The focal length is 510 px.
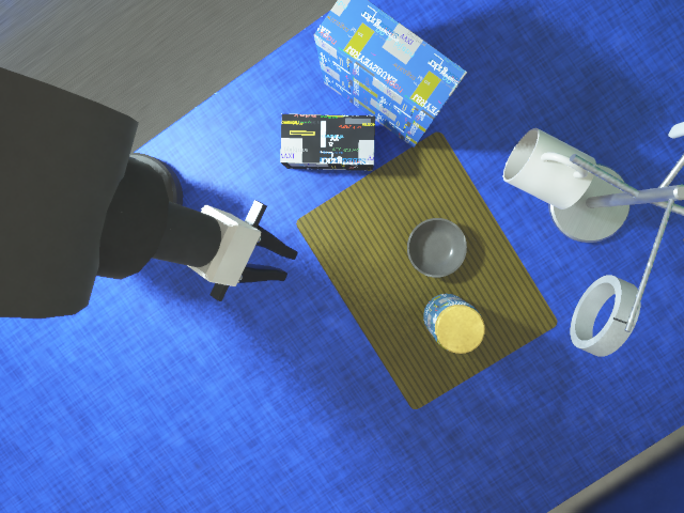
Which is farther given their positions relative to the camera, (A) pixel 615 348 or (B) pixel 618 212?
(B) pixel 618 212

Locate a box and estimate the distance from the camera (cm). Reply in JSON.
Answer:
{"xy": [327, 141], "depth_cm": 70.7}

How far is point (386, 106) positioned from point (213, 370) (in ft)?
1.572

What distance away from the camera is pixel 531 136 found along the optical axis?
0.696 meters

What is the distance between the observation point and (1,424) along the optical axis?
0.814 m

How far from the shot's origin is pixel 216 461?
807 millimetres

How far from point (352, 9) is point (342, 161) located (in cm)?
20.0

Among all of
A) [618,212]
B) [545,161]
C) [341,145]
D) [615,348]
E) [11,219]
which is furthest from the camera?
[618,212]

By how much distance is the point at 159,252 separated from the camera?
332 mm

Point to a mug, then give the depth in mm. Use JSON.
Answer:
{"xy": [547, 169], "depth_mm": 649}

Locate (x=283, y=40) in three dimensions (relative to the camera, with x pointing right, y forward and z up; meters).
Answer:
(-0.137, 1.187, 0.508)

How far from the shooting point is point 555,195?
2.192 ft

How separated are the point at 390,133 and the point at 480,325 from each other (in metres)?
0.317

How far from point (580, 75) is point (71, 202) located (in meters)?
0.754

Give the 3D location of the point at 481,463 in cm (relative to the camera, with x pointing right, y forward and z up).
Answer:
(21.9, 79.5, -32.5)

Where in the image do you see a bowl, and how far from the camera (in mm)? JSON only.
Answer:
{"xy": [436, 247], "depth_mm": 774}

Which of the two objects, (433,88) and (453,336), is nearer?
(433,88)

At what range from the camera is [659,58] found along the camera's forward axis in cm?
75.5

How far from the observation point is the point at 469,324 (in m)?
0.671

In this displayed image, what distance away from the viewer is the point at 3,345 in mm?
807
